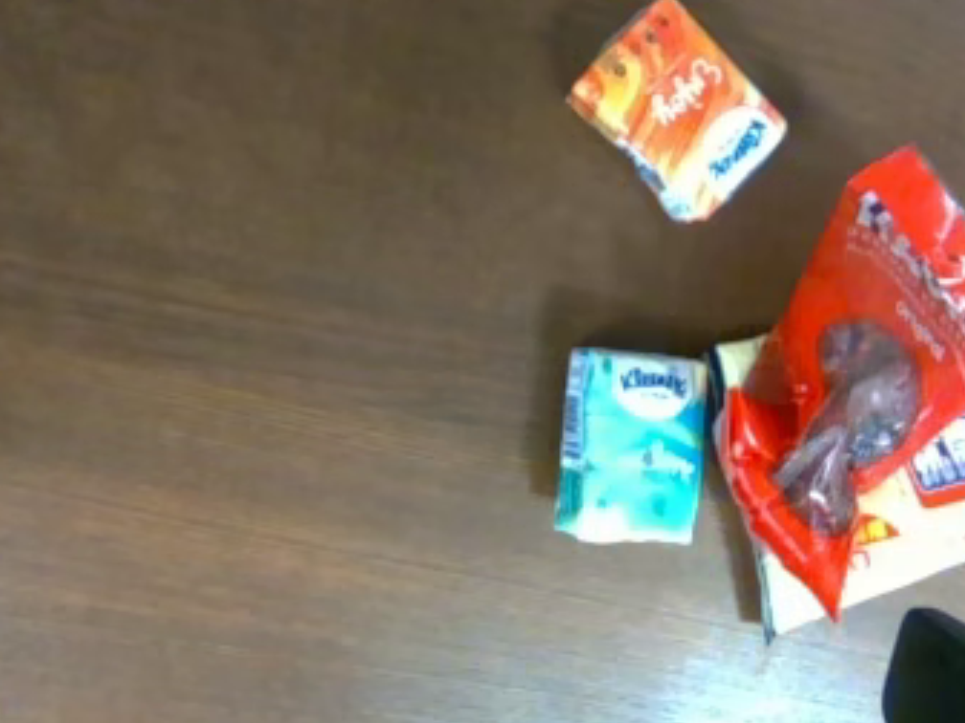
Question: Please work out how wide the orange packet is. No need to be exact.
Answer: 7 cm

